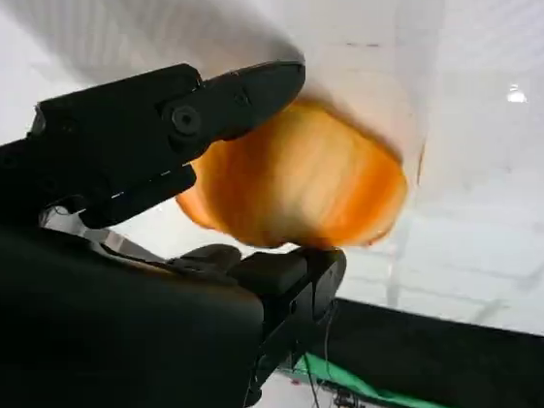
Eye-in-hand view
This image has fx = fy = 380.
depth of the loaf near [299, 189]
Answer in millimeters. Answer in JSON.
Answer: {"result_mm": 131}
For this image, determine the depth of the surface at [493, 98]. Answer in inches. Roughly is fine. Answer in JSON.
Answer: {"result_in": 5}
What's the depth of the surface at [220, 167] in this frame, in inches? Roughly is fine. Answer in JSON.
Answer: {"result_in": 5}
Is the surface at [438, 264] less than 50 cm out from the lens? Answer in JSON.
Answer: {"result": true}
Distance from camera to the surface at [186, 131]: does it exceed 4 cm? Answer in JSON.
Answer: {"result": true}
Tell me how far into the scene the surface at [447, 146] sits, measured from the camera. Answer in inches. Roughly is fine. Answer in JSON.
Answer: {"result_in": 6}
